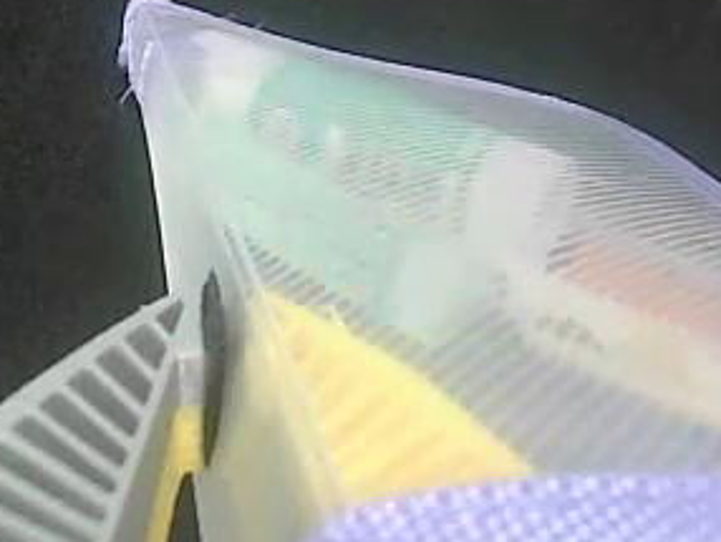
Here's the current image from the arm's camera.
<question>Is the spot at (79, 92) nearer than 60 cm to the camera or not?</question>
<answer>yep</answer>
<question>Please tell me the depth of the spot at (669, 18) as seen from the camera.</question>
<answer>27.2 cm</answer>
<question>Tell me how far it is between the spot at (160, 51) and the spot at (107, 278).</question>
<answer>5.2 cm</answer>
